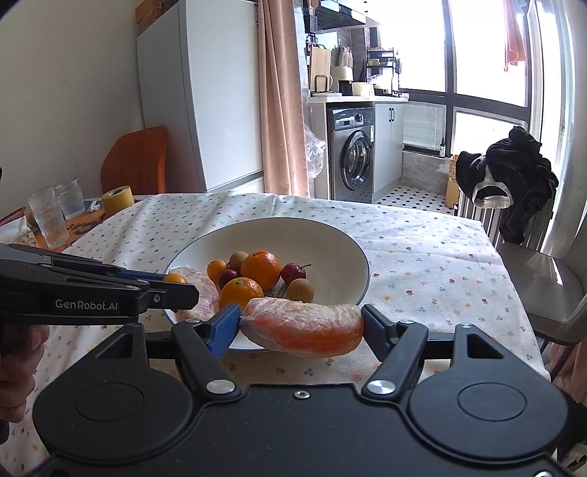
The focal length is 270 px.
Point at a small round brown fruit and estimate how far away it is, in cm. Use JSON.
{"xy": [300, 290], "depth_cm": 25.0}
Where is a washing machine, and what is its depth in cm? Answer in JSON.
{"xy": [351, 126], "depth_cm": 170.3}
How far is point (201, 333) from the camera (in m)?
0.093
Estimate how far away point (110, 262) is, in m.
0.339
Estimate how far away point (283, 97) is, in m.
1.140
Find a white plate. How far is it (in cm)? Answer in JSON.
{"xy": [339, 274], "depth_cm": 27.5}
